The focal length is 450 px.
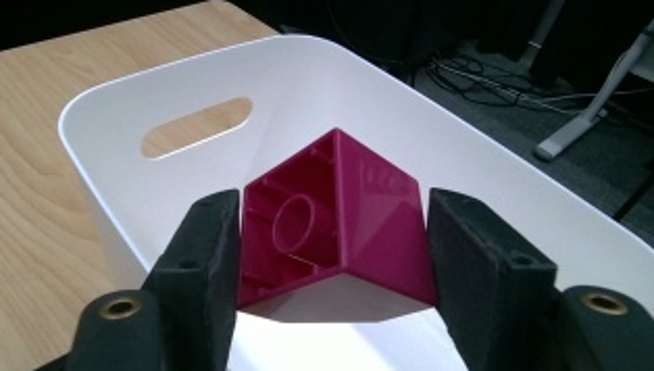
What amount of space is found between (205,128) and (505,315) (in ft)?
1.332

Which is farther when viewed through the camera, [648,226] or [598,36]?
[598,36]

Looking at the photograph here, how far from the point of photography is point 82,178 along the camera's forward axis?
0.179 meters

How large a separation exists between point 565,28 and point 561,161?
59.9 centimetres

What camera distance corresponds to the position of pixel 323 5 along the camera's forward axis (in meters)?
1.595

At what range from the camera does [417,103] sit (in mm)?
269

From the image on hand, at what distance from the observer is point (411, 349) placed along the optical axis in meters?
0.309

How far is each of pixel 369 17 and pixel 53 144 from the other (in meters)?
1.382

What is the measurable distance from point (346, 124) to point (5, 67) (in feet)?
1.273

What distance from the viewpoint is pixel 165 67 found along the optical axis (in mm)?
244

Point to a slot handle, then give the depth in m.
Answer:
(196, 126), 0.442 m

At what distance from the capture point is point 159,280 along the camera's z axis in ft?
0.219

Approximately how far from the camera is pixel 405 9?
1.541 metres

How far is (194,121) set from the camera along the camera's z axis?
0.445m

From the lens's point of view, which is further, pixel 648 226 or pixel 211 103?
pixel 648 226

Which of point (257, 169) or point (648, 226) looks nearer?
point (257, 169)

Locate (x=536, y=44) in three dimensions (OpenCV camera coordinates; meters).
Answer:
(0.929, -0.626, 2.086)

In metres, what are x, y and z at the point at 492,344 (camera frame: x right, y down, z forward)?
(0.026, 0.025, 0.073)

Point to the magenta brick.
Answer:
[336, 228]

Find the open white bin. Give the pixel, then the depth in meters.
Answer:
(521, 213), 0.248 meters
